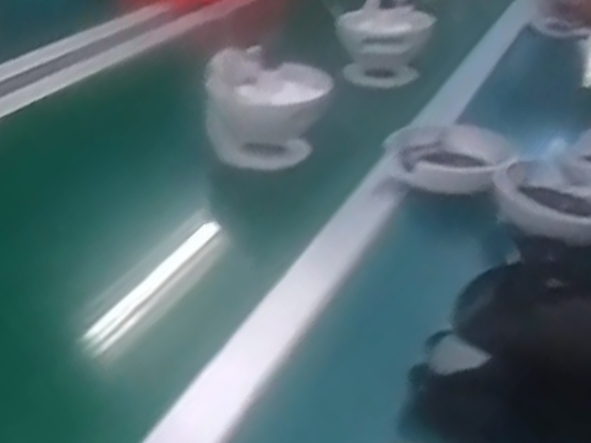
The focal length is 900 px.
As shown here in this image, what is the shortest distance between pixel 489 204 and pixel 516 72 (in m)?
0.84

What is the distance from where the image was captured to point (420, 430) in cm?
55.4

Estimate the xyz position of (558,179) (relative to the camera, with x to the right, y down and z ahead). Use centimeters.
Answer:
(24.5, -3.9, 86.1)

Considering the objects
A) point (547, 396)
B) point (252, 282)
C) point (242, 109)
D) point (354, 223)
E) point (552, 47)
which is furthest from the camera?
point (552, 47)

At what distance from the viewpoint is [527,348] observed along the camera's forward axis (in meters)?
0.55

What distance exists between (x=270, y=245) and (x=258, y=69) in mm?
238

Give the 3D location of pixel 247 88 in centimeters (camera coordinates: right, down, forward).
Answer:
(-4.7, -12.8, 86.9)

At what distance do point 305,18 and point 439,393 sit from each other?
27.08 inches

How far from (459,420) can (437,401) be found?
0.055ft

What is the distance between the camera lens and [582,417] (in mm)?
531

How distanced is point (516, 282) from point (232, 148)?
40.0 cm

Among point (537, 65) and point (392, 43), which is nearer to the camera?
point (392, 43)

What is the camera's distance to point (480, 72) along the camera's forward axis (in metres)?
1.66

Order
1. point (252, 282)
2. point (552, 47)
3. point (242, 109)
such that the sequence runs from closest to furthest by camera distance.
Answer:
point (242, 109), point (252, 282), point (552, 47)

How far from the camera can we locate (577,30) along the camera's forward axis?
1.34 meters

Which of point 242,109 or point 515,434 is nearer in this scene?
point 515,434

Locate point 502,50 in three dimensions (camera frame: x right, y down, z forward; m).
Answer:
(0.355, -0.294, 1.577)

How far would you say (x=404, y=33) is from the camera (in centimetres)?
112.7

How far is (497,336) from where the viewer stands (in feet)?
1.85

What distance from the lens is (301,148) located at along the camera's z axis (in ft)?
3.02

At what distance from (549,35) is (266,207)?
0.64 meters

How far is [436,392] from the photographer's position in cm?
55.4
